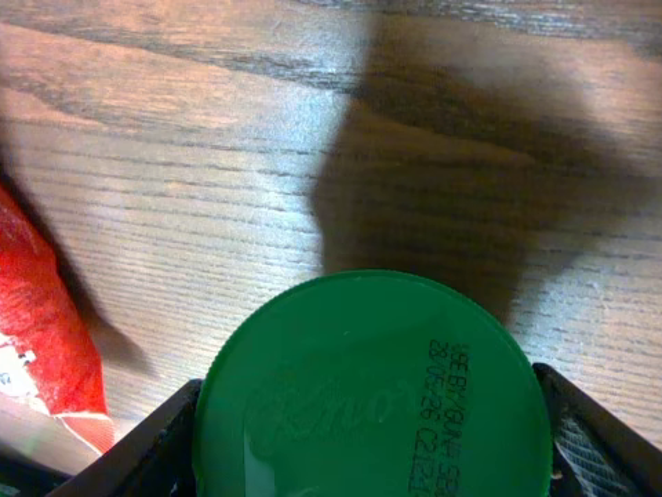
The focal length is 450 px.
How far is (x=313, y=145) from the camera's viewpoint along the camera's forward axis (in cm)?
9.8

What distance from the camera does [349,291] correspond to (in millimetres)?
81

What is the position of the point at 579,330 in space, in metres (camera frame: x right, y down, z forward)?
(0.061, 0.020, 0.106)

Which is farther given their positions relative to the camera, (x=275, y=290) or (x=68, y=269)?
(x=68, y=269)

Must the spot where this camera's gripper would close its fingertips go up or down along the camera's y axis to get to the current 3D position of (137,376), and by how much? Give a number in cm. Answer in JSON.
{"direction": "down", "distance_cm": 2.6}

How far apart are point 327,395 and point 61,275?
0.465ft

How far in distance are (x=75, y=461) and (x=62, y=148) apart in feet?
1.211

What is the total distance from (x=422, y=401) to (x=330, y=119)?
5.7 centimetres

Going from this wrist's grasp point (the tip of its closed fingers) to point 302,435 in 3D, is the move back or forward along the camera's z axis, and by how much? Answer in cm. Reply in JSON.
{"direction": "back", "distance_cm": 1.9}

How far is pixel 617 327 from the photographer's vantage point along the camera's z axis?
0.334 feet

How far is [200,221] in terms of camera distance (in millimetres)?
127

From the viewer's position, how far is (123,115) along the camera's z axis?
4.35 inches

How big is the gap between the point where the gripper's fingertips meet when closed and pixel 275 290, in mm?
53

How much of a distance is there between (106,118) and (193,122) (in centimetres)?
2.5

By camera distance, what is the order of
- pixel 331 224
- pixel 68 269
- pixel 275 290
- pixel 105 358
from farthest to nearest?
pixel 105 358 → pixel 68 269 → pixel 275 290 → pixel 331 224

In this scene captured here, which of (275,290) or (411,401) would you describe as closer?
(411,401)

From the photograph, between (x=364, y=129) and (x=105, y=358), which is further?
(x=105, y=358)

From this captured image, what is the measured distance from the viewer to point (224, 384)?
7.9 cm

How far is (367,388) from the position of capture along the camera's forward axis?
7.7cm

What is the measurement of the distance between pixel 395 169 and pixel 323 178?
0.68 inches

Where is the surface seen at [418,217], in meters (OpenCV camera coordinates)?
(0.020, -0.007, 0.100)

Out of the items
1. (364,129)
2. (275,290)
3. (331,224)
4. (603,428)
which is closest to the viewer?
(603,428)

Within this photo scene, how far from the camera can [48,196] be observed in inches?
5.66

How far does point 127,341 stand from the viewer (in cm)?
19.6

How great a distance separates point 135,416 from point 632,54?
27.9cm

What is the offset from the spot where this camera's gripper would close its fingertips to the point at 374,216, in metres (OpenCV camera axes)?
(0.005, -0.042, 0.010)

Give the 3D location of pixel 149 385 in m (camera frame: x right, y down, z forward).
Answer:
(-0.087, 0.066, 0.222)
